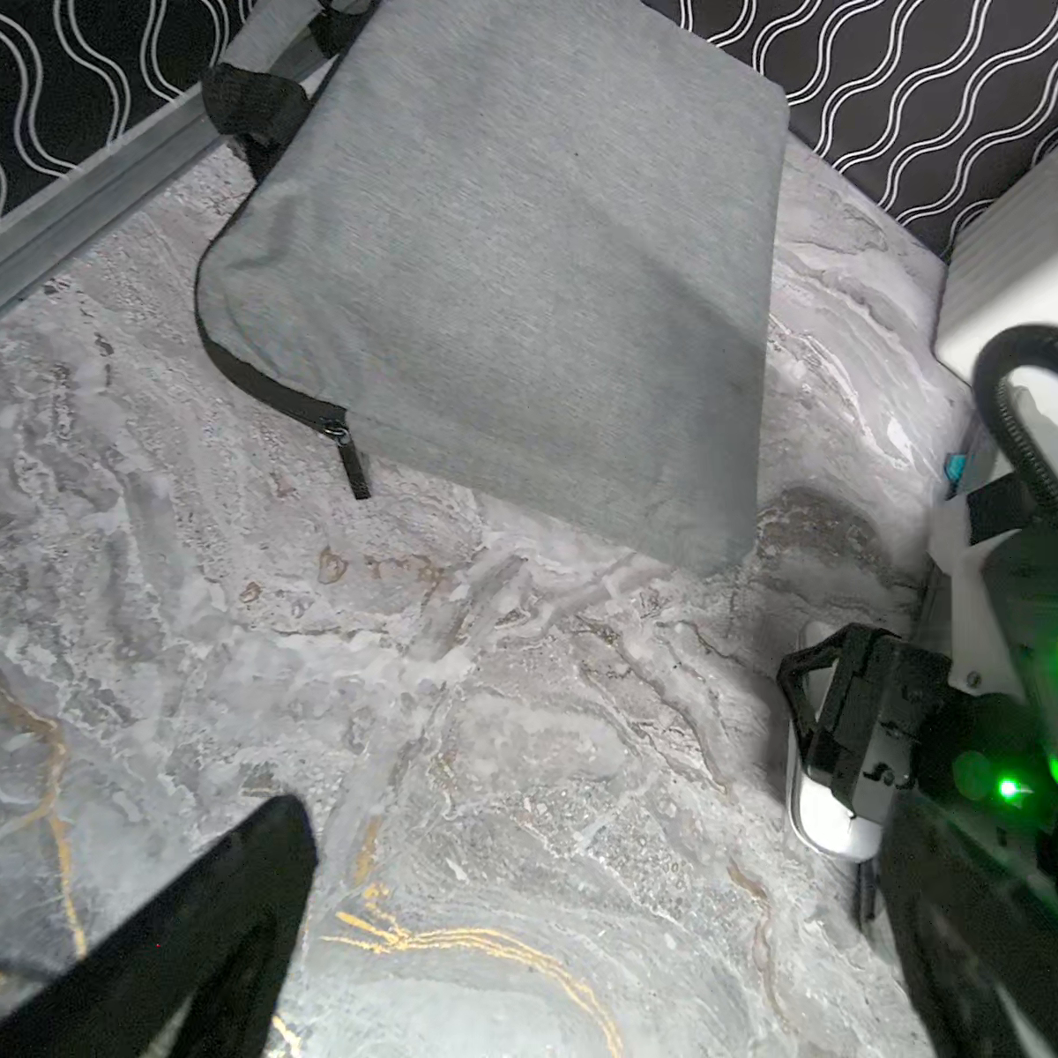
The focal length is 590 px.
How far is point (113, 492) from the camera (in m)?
0.256
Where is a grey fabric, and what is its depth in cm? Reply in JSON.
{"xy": [491, 266], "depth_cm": 31.9}
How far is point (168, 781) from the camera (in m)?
0.232
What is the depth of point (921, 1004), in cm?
8.7
